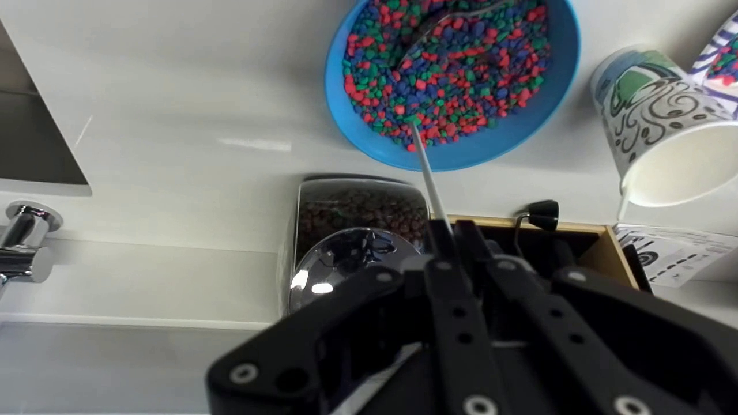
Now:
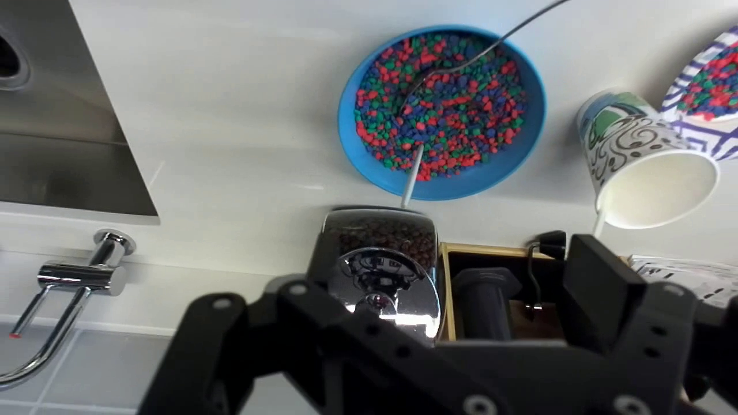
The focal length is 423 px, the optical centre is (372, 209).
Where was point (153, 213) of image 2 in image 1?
[82, 182]
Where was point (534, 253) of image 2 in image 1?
[522, 224]
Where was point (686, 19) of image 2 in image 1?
out of view
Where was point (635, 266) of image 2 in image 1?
[619, 235]
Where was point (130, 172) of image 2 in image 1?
[47, 132]
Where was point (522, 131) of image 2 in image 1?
[540, 92]
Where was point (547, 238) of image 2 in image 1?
[538, 208]
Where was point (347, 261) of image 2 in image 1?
[331, 244]
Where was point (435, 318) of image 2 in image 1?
hidden
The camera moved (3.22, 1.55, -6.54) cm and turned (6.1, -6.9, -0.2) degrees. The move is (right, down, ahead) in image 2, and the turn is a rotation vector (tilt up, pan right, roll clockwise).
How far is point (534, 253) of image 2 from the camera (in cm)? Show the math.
In image 1: (522, 224)
Lens distortion: small
Without the rotation = (522, 224) rotated by (-6.1, 6.9, 0.2) degrees = (584, 272)
Shift in x = 584 - 534 = 50 px
Pixels from centre = 584 - 372 = 212 px
Depth = (focal length · move right - pixels from centre · move ahead) / shift = (423 · 3.22 - 212 · (-6.54)) / 50 = (1362.06 - (-1386.48)) / 50 = 2748.54 / 50 = 55.0 cm
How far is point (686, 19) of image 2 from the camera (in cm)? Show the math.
In image 1: out of view, so can't triangulate
Depth by eye ≈ 34.4 cm
